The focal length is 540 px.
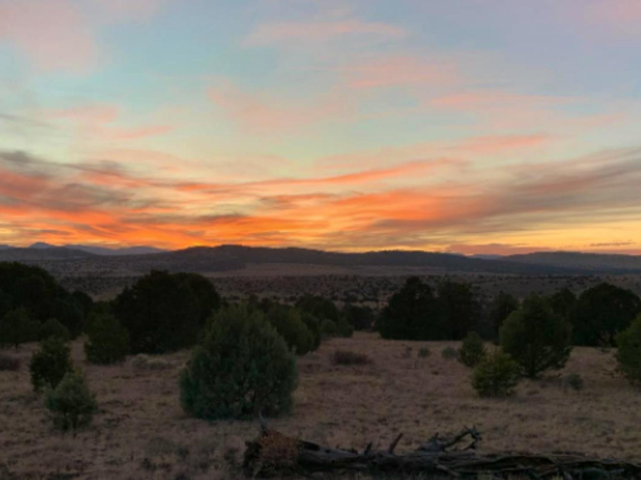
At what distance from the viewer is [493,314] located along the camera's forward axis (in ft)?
146

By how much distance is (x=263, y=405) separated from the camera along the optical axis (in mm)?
14359

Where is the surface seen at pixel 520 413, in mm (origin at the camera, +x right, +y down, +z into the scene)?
(5458, 4769, 15118)

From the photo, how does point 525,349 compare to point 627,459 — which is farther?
point 525,349

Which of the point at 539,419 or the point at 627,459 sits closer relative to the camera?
the point at 627,459

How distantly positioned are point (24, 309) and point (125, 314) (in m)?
6.02

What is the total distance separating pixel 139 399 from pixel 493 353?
12196mm

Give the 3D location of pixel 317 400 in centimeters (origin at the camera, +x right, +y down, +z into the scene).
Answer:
(-11, 501, 1690)

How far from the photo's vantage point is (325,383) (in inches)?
806

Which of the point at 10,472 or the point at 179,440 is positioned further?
the point at 179,440

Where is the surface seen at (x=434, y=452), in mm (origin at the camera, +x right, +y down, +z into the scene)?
(1857, 3503, 8995)

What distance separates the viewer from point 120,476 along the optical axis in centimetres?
885

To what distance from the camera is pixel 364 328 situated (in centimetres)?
5574

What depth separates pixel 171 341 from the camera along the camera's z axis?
105 ft

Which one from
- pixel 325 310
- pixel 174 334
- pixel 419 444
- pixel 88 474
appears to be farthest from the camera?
pixel 325 310

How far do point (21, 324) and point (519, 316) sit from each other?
2609 cm

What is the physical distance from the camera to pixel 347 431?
1270 cm

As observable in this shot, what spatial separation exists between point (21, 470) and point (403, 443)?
7296 mm

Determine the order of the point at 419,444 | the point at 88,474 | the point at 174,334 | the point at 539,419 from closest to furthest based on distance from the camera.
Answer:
the point at 88,474
the point at 419,444
the point at 539,419
the point at 174,334

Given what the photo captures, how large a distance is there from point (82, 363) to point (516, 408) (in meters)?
19.1

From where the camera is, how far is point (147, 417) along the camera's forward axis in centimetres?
1412

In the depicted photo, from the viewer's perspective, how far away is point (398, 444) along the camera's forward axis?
37.4 ft

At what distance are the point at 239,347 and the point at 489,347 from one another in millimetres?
24939
